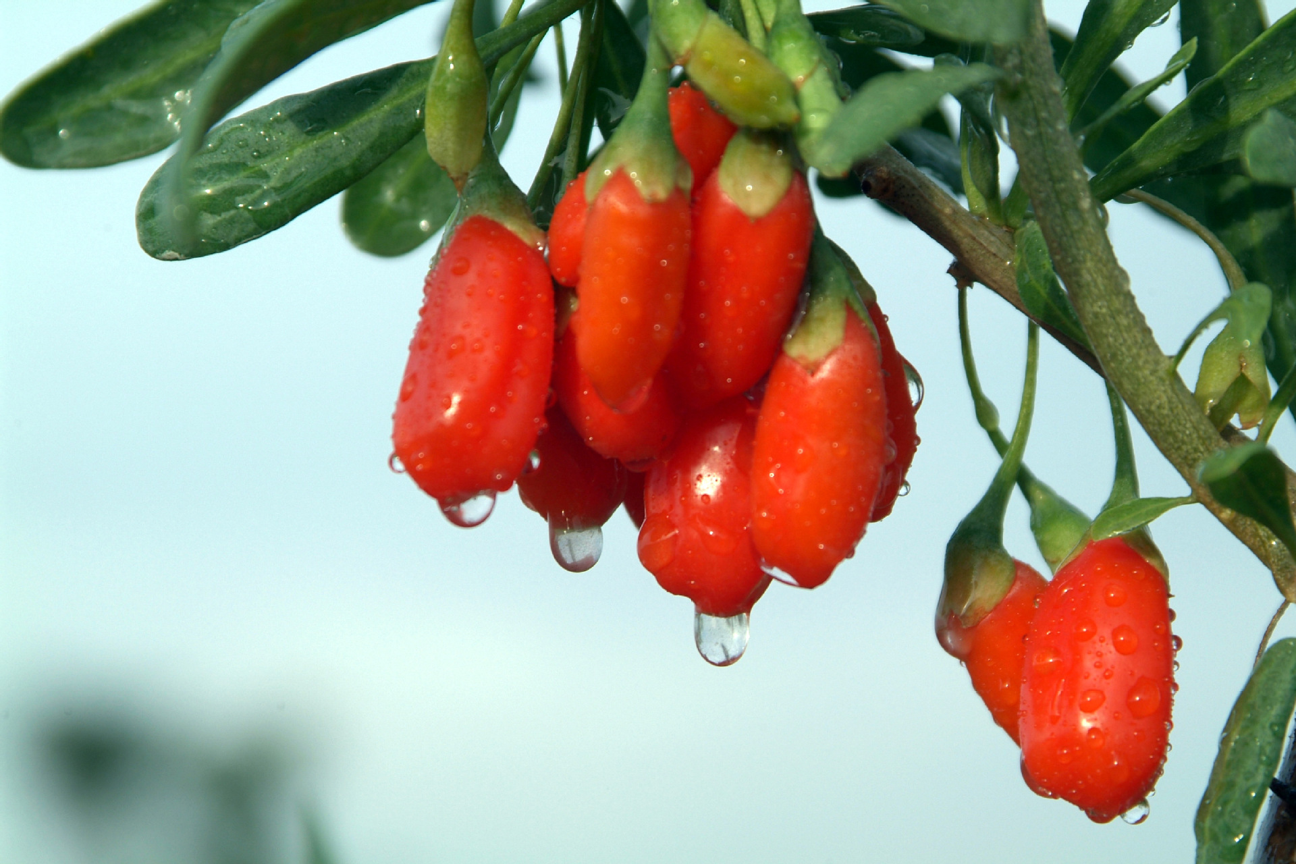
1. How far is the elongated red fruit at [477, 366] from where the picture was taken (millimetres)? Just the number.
108
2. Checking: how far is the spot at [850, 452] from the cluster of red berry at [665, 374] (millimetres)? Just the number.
13
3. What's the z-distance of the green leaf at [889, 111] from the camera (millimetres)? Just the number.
102
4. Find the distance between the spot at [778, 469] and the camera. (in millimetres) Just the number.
108
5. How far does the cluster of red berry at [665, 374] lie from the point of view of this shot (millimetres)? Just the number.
112
